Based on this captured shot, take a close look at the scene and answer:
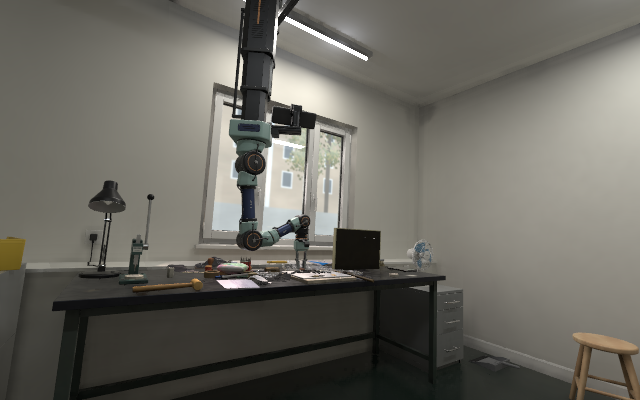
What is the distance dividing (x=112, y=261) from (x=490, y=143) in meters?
3.253

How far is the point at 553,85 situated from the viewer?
8.135ft

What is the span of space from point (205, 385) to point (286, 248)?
41.48 inches

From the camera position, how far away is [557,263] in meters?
2.333

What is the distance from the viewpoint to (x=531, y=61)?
8.488 ft

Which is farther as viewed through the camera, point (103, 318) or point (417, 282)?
point (417, 282)

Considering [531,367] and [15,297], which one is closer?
[15,297]

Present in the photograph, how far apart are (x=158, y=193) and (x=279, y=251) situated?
1003 millimetres

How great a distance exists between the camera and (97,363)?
155.0cm

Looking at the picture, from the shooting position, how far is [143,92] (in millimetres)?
1970

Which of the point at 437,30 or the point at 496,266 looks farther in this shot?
the point at 496,266

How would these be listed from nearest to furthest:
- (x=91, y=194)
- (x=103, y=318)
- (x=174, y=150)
(x=103, y=318), (x=91, y=194), (x=174, y=150)

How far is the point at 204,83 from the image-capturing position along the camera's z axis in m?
2.197

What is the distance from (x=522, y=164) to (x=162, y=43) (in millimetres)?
3047

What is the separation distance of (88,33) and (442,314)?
10.227ft

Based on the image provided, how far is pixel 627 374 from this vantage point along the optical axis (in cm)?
178.7

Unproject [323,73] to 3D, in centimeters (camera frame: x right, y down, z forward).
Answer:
(3.4, -121.4, 282.9)

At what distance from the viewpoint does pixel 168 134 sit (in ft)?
6.690

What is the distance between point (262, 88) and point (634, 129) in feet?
8.368

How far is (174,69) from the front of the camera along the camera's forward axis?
82.18 inches

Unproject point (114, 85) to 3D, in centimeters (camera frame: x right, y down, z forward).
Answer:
(-131.2, -73.1, 188.2)

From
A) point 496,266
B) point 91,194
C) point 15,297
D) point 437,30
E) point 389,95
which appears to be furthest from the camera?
point 389,95

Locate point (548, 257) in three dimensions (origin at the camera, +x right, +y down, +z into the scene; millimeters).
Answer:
(1850, 465, 2385)
